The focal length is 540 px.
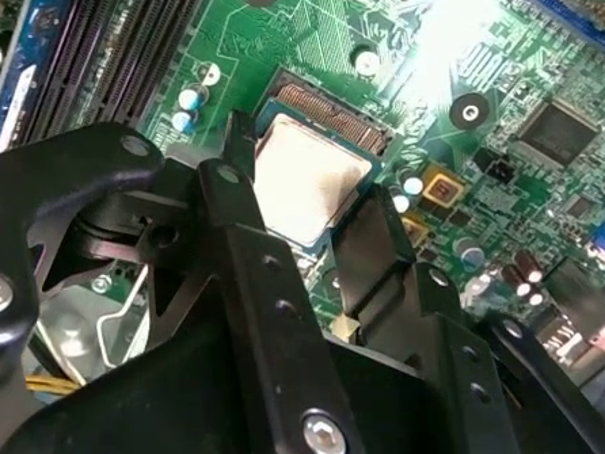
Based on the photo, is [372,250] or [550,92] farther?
[550,92]

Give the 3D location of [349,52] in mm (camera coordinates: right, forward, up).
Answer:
(14, 159, 52)

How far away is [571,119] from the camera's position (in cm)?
17.3

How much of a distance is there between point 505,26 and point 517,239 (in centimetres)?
7.6

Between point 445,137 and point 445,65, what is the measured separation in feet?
0.076

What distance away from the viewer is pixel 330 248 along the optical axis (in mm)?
189

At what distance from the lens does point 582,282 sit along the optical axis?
0.629ft

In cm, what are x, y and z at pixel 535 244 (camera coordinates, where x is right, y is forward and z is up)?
(8.3, 19.8, -0.6)

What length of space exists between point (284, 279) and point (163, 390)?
0.029 metres

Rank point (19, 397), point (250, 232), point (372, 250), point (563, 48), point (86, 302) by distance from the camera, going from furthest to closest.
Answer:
point (86, 302), point (563, 48), point (372, 250), point (250, 232), point (19, 397)

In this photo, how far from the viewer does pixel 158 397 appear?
64 mm

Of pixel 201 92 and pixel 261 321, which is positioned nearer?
pixel 261 321

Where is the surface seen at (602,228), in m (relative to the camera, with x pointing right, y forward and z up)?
(0.104, 0.194, 0.000)

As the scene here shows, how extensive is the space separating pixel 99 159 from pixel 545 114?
0.138 m

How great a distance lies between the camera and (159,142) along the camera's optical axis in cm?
17.0

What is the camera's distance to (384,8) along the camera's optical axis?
15.3cm

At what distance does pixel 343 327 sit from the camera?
20.4cm

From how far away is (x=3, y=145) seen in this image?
0.146 meters

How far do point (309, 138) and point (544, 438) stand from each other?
0.087 meters

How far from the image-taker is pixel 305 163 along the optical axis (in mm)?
149

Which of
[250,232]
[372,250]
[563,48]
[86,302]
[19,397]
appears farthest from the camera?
[86,302]

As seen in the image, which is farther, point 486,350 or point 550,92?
point 550,92

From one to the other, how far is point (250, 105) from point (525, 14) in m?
0.084
